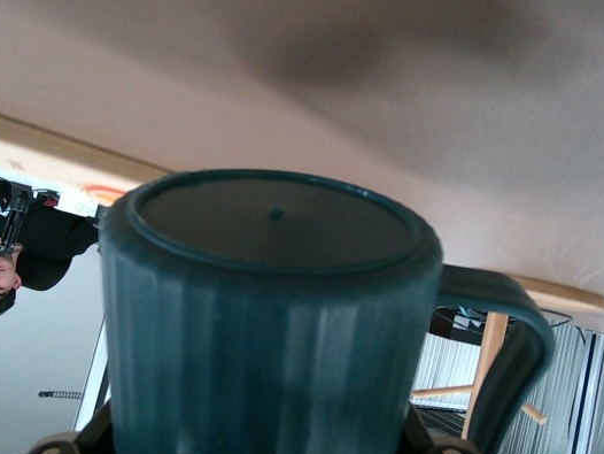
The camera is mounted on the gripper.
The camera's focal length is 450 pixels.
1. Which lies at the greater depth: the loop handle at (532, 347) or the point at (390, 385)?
the loop handle at (532, 347)
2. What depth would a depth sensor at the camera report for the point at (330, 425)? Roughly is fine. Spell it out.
eighty-three millimetres
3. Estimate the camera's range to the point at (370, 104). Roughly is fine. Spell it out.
one hundred thirty-six millimetres
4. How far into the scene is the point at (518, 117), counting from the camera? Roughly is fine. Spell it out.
one hundred twenty-two millimetres
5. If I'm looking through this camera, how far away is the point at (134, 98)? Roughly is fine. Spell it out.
one hundred eighty-six millimetres
